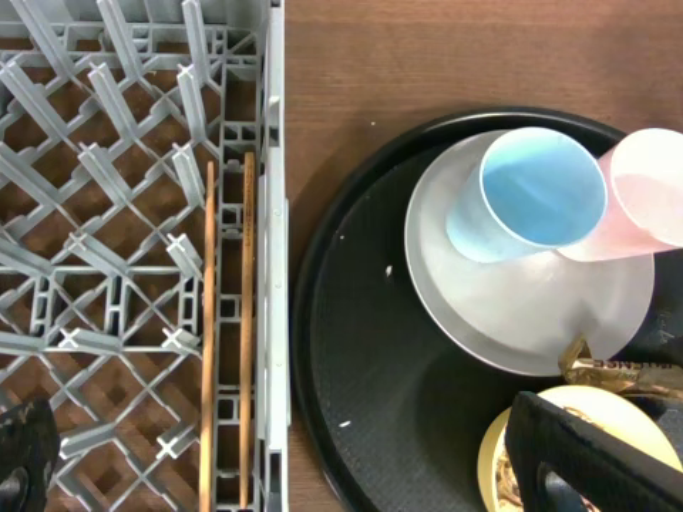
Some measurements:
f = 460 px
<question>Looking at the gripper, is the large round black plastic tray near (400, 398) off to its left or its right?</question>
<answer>right</answer>
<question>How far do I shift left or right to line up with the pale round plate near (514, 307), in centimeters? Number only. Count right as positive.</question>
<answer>17.1</answer>
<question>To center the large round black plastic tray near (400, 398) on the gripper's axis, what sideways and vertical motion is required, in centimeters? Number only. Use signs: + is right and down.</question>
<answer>8.1, 16.0</answer>
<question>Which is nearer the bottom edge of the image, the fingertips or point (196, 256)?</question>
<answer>the fingertips</answer>
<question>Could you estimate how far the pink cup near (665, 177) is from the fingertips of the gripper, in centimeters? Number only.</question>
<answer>31.1</answer>
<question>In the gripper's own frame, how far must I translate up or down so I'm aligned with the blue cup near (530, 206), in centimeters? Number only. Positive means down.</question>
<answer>3.3</answer>
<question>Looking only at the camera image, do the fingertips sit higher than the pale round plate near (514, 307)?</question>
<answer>no</answer>
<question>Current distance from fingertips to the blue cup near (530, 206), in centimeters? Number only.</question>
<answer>27.7</answer>
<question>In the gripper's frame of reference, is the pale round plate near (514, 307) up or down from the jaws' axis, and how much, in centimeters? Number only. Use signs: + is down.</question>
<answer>11.3</answer>
